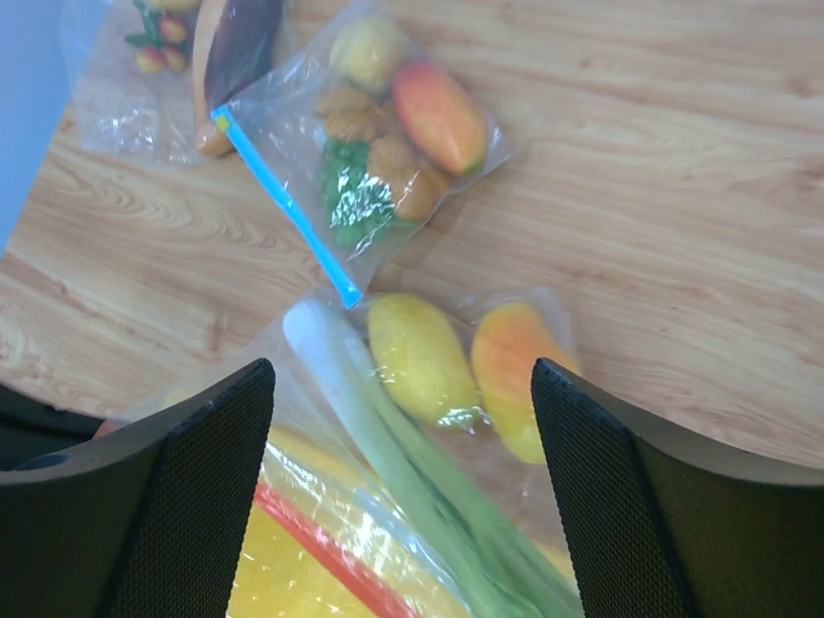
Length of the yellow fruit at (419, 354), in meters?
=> 0.10 m.
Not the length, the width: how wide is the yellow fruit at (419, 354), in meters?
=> 0.06 m.
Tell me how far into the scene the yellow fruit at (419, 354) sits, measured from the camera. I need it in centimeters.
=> 35 cm.
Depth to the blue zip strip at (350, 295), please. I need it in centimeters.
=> 40 cm.
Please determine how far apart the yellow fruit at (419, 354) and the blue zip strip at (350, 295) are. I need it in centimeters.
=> 9 cm.
